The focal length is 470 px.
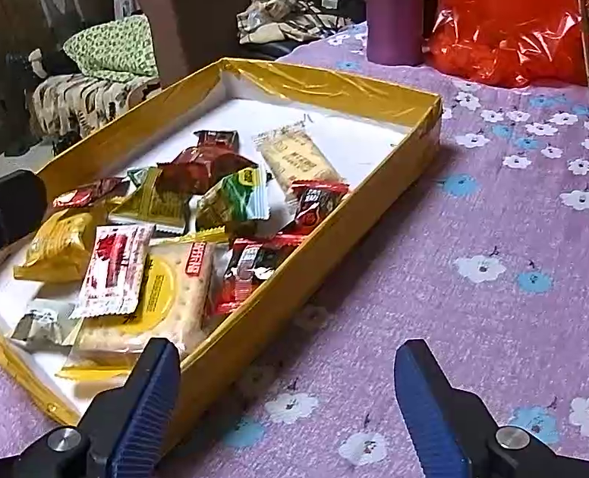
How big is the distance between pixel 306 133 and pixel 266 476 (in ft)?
0.850

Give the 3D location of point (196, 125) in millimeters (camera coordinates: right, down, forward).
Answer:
(-92, -106, 422)

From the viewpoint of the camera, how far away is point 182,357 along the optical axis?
214 mm

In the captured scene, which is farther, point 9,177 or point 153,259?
point 153,259

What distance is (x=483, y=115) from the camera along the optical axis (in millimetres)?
372

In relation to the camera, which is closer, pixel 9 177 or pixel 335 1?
pixel 9 177

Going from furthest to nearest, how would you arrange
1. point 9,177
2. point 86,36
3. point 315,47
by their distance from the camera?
point 86,36 > point 315,47 > point 9,177

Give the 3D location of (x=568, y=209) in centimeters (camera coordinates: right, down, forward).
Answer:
(18.1, -1.9, 26.9)

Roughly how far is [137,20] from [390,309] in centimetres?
221.0

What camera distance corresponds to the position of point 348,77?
37.0 centimetres

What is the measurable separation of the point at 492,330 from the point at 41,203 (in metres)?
0.204

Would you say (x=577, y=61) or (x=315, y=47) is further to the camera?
(x=315, y=47)

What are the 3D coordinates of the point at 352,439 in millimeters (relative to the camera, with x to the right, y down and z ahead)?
(25, 85, 185)

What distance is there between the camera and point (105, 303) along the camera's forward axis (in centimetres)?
23.0

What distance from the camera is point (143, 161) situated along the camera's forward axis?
1.268ft

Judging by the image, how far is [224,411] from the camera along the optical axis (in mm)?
205

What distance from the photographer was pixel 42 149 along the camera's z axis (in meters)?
2.506

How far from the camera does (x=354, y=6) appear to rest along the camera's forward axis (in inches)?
62.81

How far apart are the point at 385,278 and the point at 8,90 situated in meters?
3.179

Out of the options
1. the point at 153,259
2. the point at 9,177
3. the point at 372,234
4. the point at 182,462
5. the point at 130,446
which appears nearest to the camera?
the point at 130,446

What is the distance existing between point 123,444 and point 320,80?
36.2cm

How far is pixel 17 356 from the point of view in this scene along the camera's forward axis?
21.7cm

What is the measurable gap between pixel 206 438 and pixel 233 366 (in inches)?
1.44
